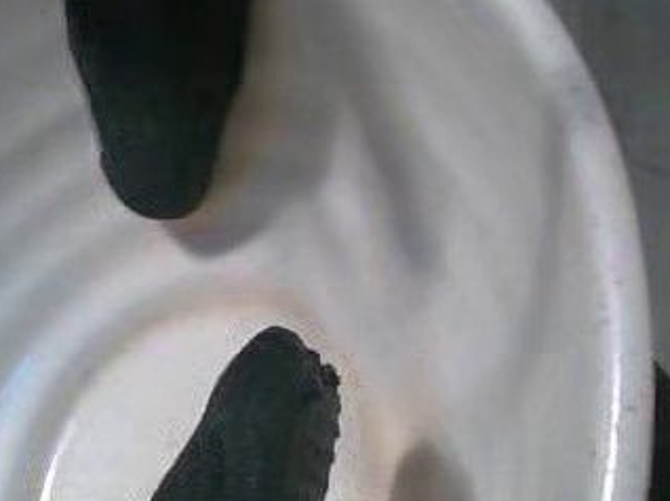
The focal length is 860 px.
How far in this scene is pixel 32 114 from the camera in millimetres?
152

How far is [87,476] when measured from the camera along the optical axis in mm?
151

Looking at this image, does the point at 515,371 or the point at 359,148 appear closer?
the point at 515,371

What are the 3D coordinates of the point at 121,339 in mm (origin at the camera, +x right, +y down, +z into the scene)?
(-39, 17, 158)

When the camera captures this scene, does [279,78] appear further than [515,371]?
Yes

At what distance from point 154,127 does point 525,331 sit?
72mm

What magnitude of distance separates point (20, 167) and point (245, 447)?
0.326 feet

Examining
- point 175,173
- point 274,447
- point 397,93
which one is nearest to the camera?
point 274,447

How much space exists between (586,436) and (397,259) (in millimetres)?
62

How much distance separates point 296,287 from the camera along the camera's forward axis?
140mm

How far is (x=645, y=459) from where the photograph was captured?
0.060 meters

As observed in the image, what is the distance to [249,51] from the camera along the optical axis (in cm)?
13.3

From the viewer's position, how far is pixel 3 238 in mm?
159

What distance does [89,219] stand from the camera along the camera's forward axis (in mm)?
157

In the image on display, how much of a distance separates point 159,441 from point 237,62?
0.217ft

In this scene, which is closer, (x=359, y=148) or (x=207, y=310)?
(x=359, y=148)

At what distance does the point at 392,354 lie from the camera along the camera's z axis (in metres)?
0.122

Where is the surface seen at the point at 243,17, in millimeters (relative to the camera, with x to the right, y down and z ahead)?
(-13, -34, 129)

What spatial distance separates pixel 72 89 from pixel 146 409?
0.057 meters

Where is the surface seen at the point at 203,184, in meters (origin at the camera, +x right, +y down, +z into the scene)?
(-0.022, -0.011, 0.142)

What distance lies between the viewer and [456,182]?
0.106 m

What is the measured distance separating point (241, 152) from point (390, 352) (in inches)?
1.71

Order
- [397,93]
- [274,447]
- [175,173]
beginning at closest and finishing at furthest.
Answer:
[274,447], [397,93], [175,173]
